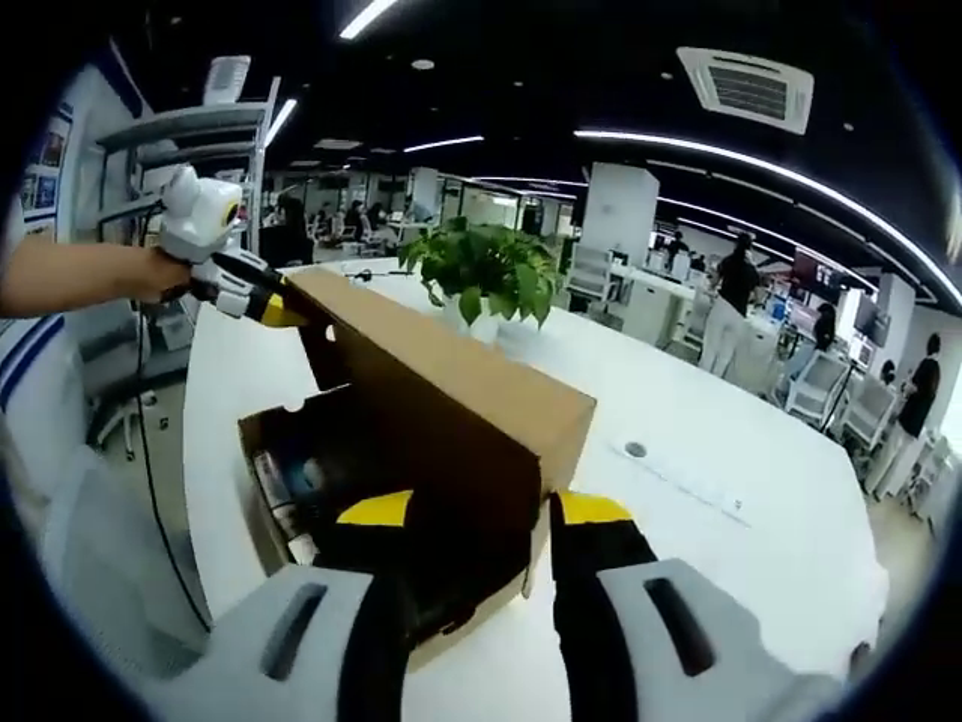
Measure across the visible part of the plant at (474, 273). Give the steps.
True size ≈ 35.7 cm
Edges: (398, 256), (553, 291)
Size in pixels = sqrt((553 - 398)^2 + (291 - 256)^2) = 159 px
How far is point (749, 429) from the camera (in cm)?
53.6
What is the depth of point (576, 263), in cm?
327.8
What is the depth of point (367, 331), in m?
0.160
